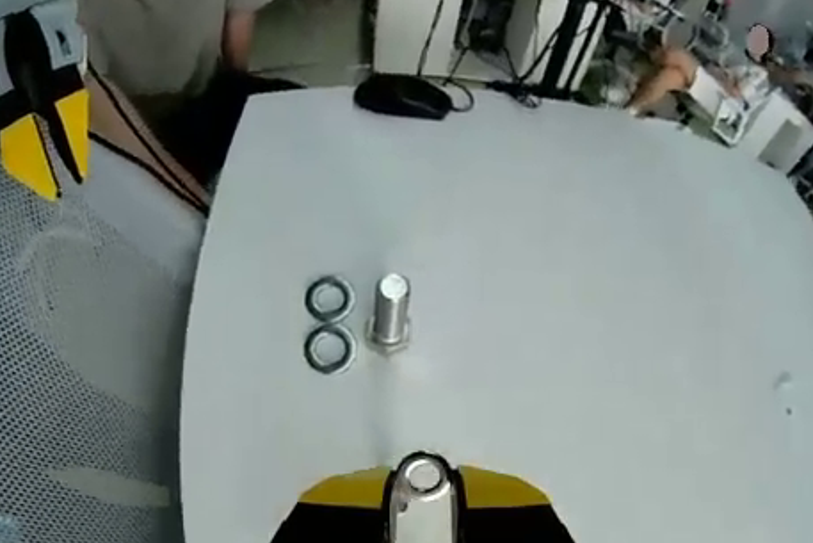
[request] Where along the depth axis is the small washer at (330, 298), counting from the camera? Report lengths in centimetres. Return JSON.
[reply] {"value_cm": 27.4}
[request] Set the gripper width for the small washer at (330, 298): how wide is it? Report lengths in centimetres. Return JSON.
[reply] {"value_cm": 3.6}
